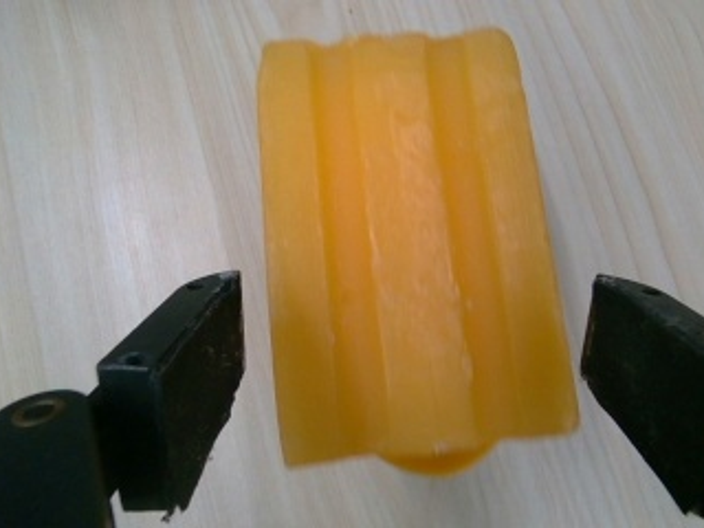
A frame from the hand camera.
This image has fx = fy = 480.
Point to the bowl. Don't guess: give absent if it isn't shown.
absent
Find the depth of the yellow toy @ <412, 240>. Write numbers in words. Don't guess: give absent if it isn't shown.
twelve centimetres
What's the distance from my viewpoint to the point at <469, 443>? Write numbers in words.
eleven centimetres
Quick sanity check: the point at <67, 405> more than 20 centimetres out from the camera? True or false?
false
